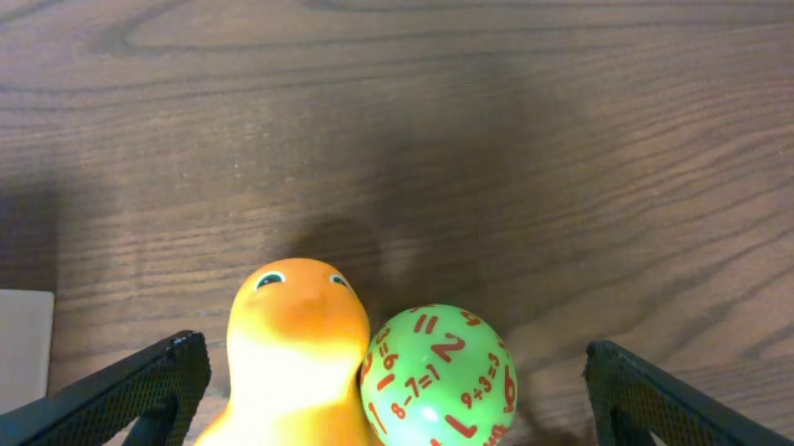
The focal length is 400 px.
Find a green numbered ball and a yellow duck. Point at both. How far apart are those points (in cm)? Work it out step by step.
Green numbered ball: pixel (439, 390), depth ≈ 14.4 cm
Yellow duck: pixel (299, 323), depth ≈ 15.3 cm
Difference in the image plane ≈ 5.7 cm
Depth difference = 15.3 − 14.4 = 0.9 cm
Total distance = √(difference in the image plane² + depth difference²) = √(5.7² + 0.9²) = 5.8 cm
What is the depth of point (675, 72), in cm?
24.8
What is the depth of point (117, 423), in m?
0.067
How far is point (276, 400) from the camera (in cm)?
15.4
